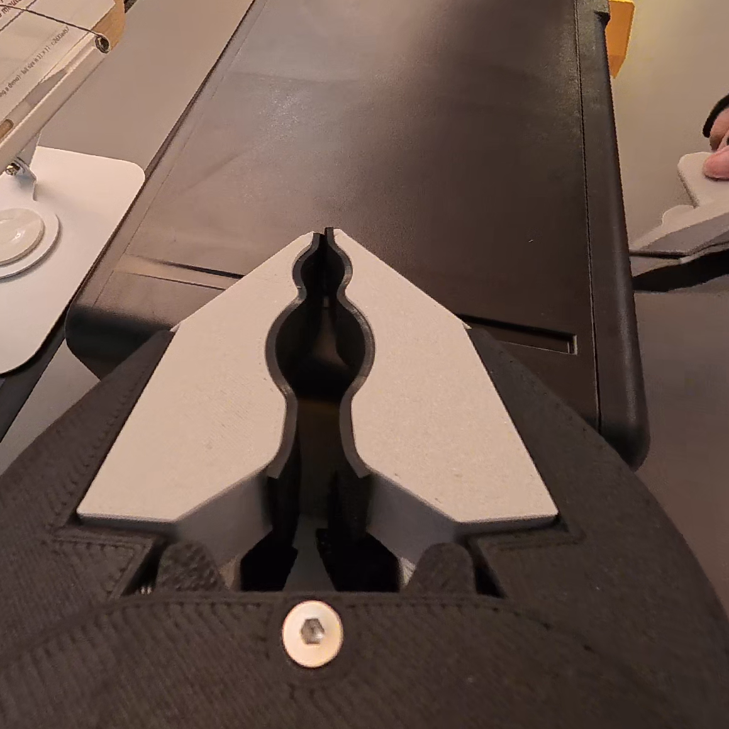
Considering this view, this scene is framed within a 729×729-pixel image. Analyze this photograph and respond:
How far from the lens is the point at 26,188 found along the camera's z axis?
0.423m

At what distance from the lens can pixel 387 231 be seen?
0.154 m

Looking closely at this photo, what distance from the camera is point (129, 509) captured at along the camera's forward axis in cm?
6.8

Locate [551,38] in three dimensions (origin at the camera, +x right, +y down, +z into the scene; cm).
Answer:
(7.8, -13.7, 19.9)

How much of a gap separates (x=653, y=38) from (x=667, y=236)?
1.479 ft

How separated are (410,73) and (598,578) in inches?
7.38

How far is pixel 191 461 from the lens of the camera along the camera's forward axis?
2.89 inches

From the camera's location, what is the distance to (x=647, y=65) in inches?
20.65

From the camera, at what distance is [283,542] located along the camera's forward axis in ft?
1.045

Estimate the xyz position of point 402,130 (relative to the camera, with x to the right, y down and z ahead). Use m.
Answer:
(0.013, -0.086, 0.174)

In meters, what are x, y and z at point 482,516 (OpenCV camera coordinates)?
(0.015, 0.019, 0.070)

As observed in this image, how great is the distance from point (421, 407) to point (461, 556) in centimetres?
2.4

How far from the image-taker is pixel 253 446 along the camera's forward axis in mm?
76

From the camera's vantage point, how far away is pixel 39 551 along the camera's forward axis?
0.207 ft

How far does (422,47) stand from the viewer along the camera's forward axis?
196 mm
